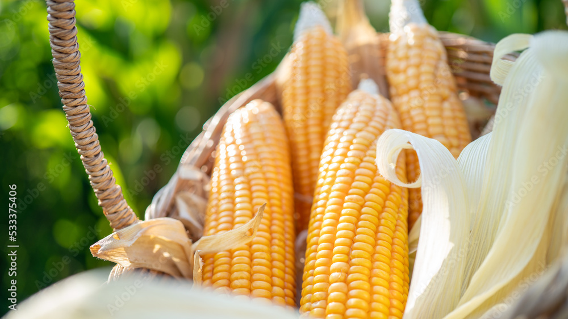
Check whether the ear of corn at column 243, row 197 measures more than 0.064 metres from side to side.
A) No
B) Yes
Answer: A
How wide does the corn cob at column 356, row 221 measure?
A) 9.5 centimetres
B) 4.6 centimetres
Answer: B
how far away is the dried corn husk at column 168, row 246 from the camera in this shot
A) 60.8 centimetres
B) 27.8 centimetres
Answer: B
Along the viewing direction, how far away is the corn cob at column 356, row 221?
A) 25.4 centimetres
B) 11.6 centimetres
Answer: A
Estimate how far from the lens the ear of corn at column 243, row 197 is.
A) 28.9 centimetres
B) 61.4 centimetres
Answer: A
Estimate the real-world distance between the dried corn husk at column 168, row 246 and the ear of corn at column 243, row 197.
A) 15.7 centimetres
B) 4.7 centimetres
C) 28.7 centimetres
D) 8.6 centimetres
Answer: B
